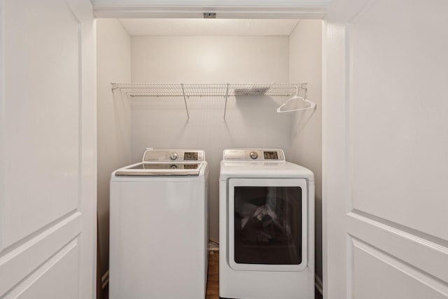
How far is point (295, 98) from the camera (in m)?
2.02
